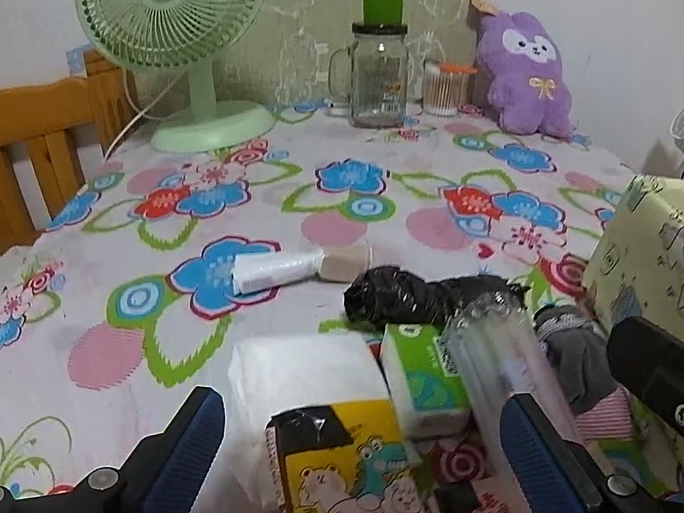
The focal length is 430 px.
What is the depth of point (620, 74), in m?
0.646
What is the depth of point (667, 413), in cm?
7.8
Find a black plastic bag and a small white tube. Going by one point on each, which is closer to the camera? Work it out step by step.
Black plastic bag: pixel (388, 293), depth ≈ 21.6 cm
Small white tube: pixel (276, 268), depth ≈ 27.5 cm
Compare the depths: 21.6 < 27.5
Closer to the camera: black plastic bag
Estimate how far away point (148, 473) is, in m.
0.074
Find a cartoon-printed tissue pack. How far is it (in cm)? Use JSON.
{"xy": [349, 500], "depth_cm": 13.8}
